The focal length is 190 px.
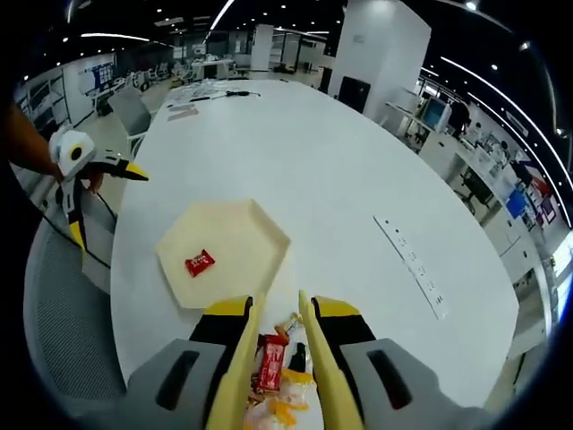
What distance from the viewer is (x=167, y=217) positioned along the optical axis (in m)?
0.340

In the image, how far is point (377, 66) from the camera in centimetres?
177.2

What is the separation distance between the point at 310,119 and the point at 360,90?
2.110 meters

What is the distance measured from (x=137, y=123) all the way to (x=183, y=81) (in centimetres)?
481.2

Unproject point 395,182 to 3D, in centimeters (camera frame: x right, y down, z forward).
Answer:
(36.7, -11.1, 54.0)

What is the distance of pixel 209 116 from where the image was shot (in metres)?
0.696

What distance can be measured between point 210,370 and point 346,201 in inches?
17.39

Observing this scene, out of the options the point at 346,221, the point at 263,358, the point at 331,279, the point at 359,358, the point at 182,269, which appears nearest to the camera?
the point at 359,358

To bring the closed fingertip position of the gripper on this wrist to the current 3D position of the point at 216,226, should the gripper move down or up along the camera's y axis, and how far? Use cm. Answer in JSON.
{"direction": "up", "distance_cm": 3.6}

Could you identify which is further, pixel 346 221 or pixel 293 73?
pixel 293 73

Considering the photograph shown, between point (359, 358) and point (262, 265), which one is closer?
point (359, 358)

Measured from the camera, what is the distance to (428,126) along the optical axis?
1542 millimetres

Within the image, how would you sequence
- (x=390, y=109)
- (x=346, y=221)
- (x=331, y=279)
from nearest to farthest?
(x=331, y=279), (x=346, y=221), (x=390, y=109)

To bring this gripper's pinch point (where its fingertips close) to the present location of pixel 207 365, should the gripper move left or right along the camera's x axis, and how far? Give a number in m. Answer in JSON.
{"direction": "left", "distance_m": 0.037}

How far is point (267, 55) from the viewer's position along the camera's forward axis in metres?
4.359

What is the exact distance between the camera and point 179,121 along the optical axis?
0.650m

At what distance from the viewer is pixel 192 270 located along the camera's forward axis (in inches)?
10.50

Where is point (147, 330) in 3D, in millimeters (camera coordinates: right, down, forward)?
(-212, 178, 196)

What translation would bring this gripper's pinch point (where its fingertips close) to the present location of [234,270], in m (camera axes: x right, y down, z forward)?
(-0.091, 0.032, 0.161)

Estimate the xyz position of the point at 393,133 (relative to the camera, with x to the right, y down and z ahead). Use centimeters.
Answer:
(186.5, -140.8, 260.2)

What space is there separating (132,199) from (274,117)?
629 millimetres

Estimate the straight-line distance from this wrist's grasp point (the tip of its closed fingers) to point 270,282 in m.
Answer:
0.147

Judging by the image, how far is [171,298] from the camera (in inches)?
9.50

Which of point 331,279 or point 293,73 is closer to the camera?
point 331,279

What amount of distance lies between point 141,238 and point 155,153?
33.3 cm

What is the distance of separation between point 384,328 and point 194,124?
0.849m

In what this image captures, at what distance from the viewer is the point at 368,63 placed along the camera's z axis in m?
1.857
